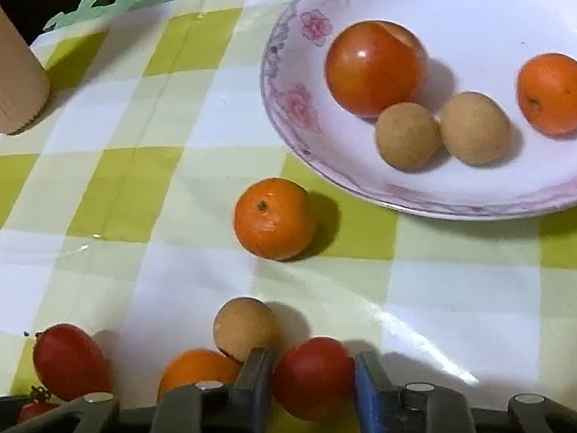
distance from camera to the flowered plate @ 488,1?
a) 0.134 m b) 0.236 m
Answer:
b) 0.236 m
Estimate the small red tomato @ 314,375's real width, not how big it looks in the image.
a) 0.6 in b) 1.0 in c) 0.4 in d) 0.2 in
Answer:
b) 1.0 in
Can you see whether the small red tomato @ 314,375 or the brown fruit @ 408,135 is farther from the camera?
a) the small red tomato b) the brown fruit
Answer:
b) the brown fruit
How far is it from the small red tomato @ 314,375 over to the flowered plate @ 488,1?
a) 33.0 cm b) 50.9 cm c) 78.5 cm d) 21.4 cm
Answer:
d) 21.4 cm
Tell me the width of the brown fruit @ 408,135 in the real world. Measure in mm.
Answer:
25 mm
